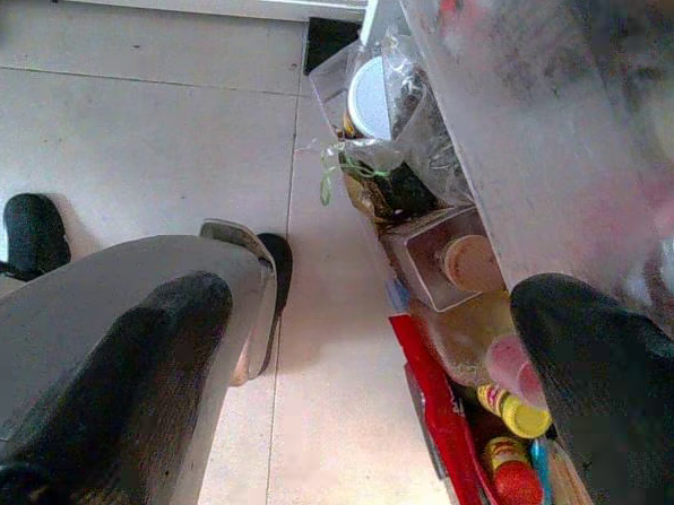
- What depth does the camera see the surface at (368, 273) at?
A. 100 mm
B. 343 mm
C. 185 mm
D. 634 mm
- D
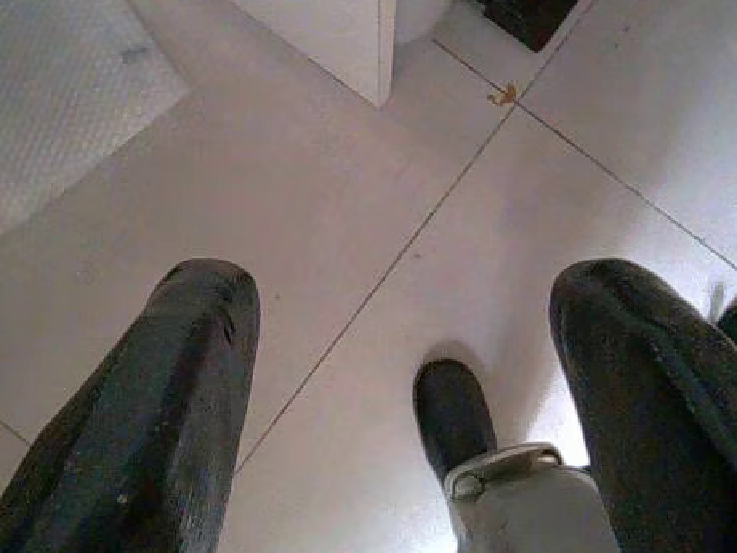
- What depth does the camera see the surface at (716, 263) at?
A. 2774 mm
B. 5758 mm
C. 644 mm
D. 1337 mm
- C
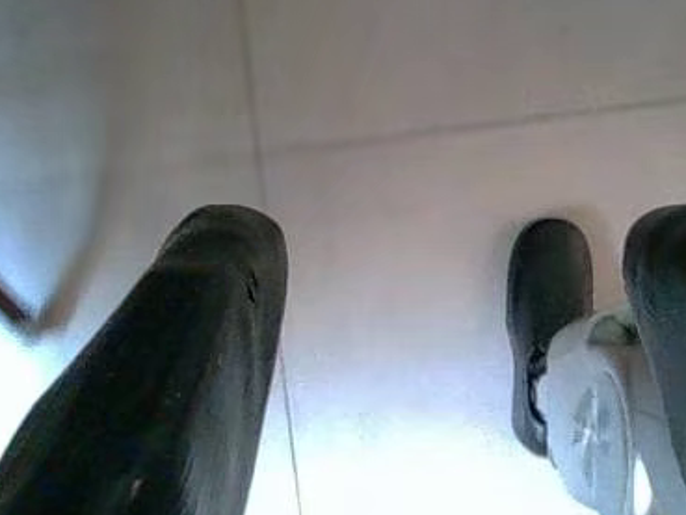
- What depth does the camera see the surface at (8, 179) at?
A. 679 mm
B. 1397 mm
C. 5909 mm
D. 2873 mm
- A
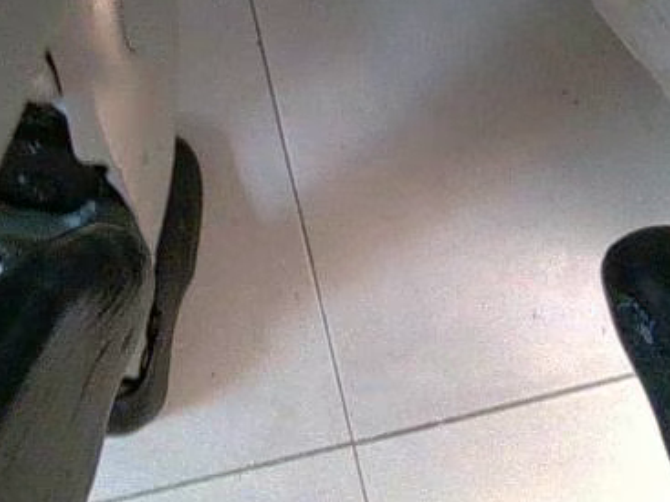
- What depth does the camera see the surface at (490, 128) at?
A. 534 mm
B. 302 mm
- A
